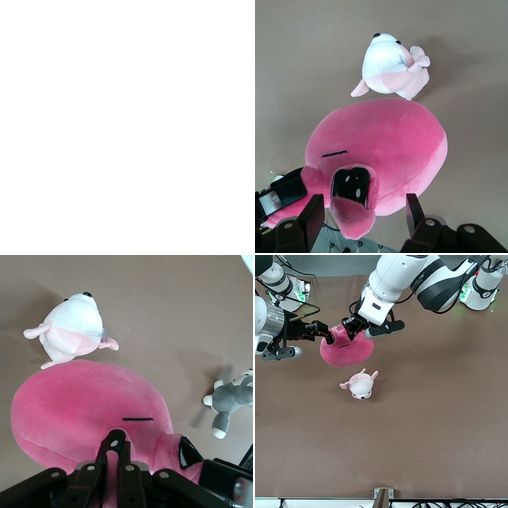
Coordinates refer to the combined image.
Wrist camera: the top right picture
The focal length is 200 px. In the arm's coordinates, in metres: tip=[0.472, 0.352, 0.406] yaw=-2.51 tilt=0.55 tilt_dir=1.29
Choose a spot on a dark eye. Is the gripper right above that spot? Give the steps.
Dark eye: at (351, 189)
Where the gripper would land: (364, 201)
Gap right in the image: about -0.010 m
Gap up in the image: about 0.010 m
Image right, in the arm's axes = (cos(yaw), sin(yaw)) = (cos(-2.51), sin(-2.51)) = (-0.807, -0.590)
Image up, in the arm's axes = (-sin(yaw), cos(yaw)) = (0.590, -0.807)
Move = gap right * image right + gap up * image up = -0.010 * (-0.807, -0.590) + 0.010 * (0.590, -0.807) = (0.014, -0.002) m
Target = tip + move = (0.472, 0.352) + (0.014, -0.002) = (0.486, 0.350) m
Distance to move = sqrt(0.014^2 + (-0.002)^2) = 0.014 m
Lined up (within 0.02 m)? 0.014 < 0.02, so yes
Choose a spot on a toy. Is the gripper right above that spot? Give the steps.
Toy: at (393, 137)
Where the gripper would land: (364, 201)
Gap right in the image: about 0.005 m
Gap up in the image: about 0.035 m
Image right, in the arm's axes = (cos(yaw), sin(yaw)) = (cos(-2.51), sin(-2.51)) = (-0.807, -0.590)
Image up, in the arm's axes = (-sin(yaw), cos(yaw)) = (0.590, -0.807)
Move = gap right * image right + gap up * image up = 0.005 * (-0.807, -0.590) + 0.035 * (0.590, -0.807) = (0.017, -0.031) m
Target = tip + move = (0.472, 0.352) + (0.017, -0.031) = (0.489, 0.321) m
Distance to move = sqrt(0.017^2 + (-0.031)^2) = 0.035 m
Lined up (within 0.02 m)? 0.035 >= 0.02, so no
